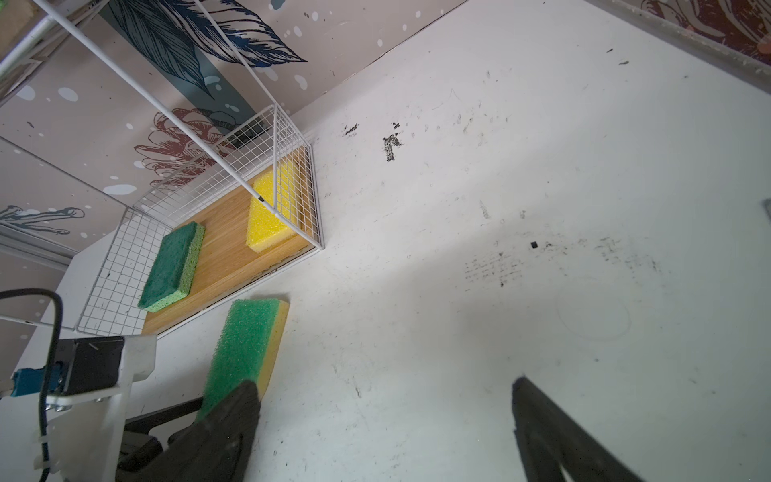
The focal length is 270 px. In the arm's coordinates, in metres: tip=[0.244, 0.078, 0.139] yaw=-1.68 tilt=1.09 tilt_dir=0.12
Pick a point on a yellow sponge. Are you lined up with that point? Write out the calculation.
Yellow sponge: at (269, 231)
Where the gripper would land if lowered vertically: (455, 408)
Gap right in the picture: about -0.194 m
Gap up in the picture: about 0.178 m
Picture right, in the arm's axes = (cos(yaw), sin(yaw)) = (cos(-1.68), sin(-1.68)) = (-0.109, -0.994)
Picture up, in the arm's axes = (-sin(yaw), cos(yaw)) = (0.994, -0.109)
Move = gap right * picture right + gap up * picture up = -0.194 * (-0.109, -0.994) + 0.178 * (0.994, -0.109) = (0.198, 0.173) m
New position = tip + move = (0.244, 0.078) + (0.198, 0.173) = (0.442, 0.251) m
Distance to move = sqrt(0.198^2 + 0.173^2) = 0.263 m
Lined up (within 0.02 m)? 0.263 >= 0.02, so no
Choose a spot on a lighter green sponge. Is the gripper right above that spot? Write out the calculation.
Lighter green sponge: at (170, 280)
Where the gripper would land if lowered vertically: (455, 408)
Gap right in the picture: about -0.359 m
Gap up in the picture: about 0.148 m
Picture right, in the arm's axes = (cos(yaw), sin(yaw)) = (cos(-1.68), sin(-1.68)) = (-0.109, -0.994)
Picture up, in the arm's axes = (-sin(yaw), cos(yaw)) = (0.994, -0.109)
Move = gap right * picture right + gap up * picture up = -0.359 * (-0.109, -0.994) + 0.148 * (0.994, -0.109) = (0.186, 0.341) m
New position = tip + move = (0.244, 0.078) + (0.186, 0.341) = (0.430, 0.419) m
Distance to move = sqrt(0.186^2 + 0.341^2) = 0.388 m
Lined up (within 0.02 m)? 0.388 >= 0.02, so no
